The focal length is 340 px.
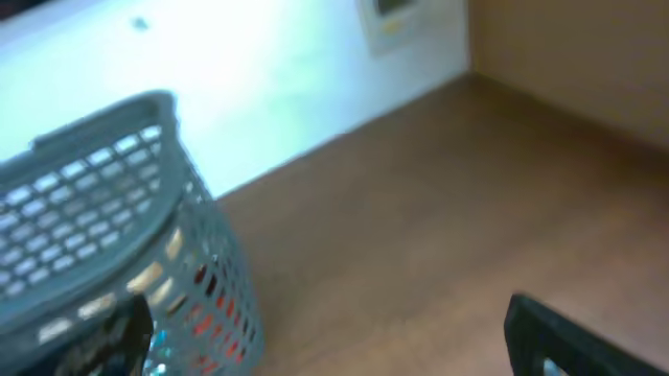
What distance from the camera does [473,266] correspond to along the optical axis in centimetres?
43.3

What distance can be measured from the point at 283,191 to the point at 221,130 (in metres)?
0.164

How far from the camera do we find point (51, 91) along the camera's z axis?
19.72 inches

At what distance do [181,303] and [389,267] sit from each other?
0.904ft

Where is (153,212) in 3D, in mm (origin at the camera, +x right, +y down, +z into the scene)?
(-121, 18, 230)

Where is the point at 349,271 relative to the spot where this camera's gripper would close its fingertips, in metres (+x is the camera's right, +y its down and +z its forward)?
(0.026, 0.085, 0.389)

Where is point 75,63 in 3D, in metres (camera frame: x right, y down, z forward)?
(-0.376, -0.182, 0.494)

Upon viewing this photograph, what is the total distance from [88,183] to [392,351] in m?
0.443

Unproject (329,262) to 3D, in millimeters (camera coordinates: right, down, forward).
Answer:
(-2, 113, 504)

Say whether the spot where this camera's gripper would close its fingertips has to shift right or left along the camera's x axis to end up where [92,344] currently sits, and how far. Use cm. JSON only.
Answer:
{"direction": "left", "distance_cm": 5.1}

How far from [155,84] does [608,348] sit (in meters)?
0.623

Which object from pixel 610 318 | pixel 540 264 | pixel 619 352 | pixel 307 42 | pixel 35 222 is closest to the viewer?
pixel 619 352

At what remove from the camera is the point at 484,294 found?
0.406m

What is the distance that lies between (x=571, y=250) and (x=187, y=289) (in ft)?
1.428

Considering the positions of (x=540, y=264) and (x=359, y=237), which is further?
(x=359, y=237)

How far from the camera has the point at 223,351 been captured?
0.359m

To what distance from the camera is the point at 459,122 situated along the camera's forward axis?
649 mm

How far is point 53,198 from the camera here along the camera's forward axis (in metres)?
0.441

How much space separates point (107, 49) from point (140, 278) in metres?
0.418

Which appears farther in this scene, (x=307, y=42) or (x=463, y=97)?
(x=463, y=97)

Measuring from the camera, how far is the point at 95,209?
0.467 meters

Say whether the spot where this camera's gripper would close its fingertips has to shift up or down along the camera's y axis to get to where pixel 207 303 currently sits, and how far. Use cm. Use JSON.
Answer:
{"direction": "down", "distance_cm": 7.4}

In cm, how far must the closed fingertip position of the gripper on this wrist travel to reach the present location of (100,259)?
18.6

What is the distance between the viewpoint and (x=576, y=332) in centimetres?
7.0

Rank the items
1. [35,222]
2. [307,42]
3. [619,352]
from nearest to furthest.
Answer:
[619,352] → [35,222] → [307,42]

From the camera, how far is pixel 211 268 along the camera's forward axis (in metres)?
0.321
